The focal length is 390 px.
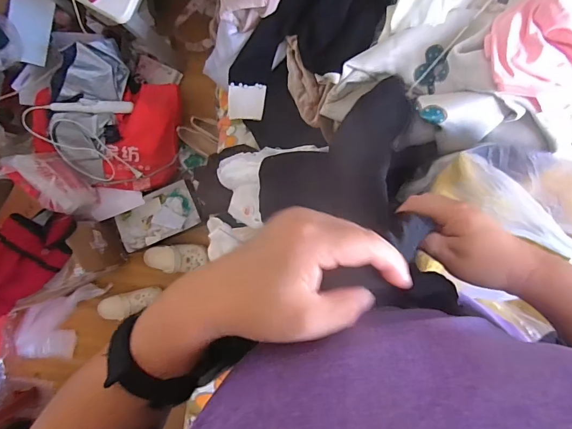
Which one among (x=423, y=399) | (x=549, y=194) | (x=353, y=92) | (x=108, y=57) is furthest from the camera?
(x=108, y=57)

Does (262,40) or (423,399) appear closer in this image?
(423,399)

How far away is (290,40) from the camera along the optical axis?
0.794 meters

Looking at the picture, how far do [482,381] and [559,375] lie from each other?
0.131 feet

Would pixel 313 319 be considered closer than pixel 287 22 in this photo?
Yes

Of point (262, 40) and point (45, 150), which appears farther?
point (45, 150)

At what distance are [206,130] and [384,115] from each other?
77.8cm

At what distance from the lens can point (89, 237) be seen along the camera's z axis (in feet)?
4.072

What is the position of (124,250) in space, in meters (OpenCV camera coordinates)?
(-0.567, 0.128, 1.347)

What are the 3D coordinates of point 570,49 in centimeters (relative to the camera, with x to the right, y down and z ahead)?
(42.5, -24.7, 59.3)

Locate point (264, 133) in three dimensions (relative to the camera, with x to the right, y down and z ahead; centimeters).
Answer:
(-4.8, -17.8, 84.8)

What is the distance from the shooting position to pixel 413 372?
206mm

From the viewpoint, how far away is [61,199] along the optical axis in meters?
1.150

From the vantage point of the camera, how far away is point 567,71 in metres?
0.585

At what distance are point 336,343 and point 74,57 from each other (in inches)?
48.93

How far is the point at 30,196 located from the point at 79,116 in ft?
0.949

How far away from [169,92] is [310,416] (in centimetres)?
120.5

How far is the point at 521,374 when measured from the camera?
20.5cm

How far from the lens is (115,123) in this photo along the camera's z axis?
3.946 feet

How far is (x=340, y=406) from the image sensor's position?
0.189m

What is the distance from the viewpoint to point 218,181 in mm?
849

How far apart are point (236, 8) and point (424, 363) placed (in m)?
0.782

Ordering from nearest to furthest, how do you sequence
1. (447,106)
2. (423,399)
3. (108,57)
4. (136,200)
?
(423,399)
(447,106)
(108,57)
(136,200)
